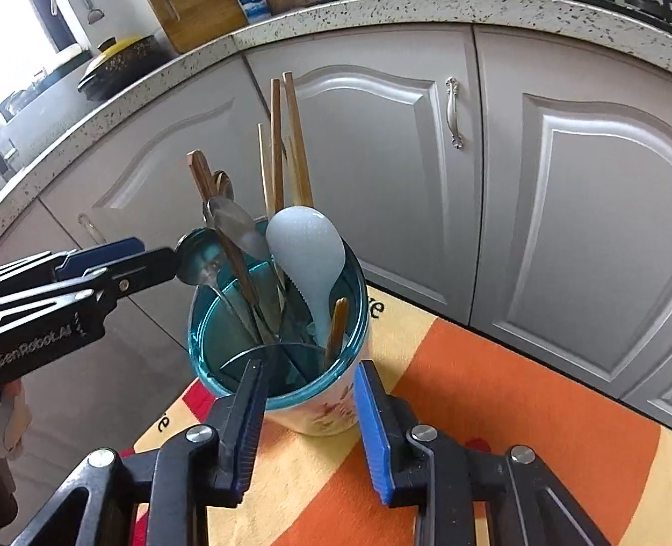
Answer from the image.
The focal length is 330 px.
> Point to the teal cup.
x=345, y=368
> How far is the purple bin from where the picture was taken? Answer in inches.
no purple bin in view
> From where this photo was taken, how far away is the point at x=256, y=241? Answer in inches.
7.9 in
> In terms of depth, which comes first from the camera: the point at x=369, y=36 or the point at x=346, y=145?
the point at x=369, y=36
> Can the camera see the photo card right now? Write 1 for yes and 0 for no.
0
